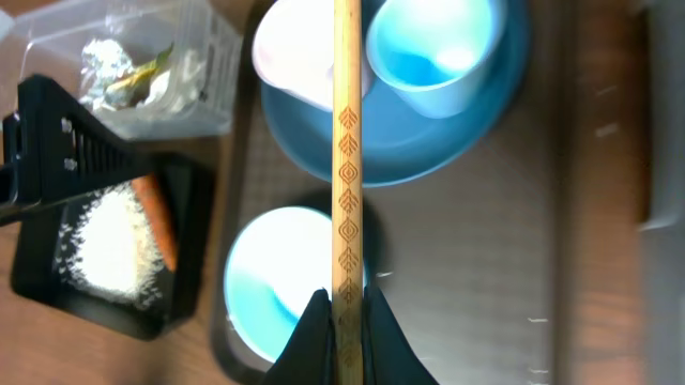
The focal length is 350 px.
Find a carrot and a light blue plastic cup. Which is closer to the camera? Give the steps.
Carrot: at (146, 187), depth ~ 37.7 cm
Light blue plastic cup: at (434, 36), depth ~ 24.9 cm
Compare the depths: 24.9 < 37.7
Closer to the camera: light blue plastic cup
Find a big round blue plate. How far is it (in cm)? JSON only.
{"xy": [412, 143], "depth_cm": 29.2}
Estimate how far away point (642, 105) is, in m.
0.238
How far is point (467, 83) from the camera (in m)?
0.213
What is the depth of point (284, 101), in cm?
31.1
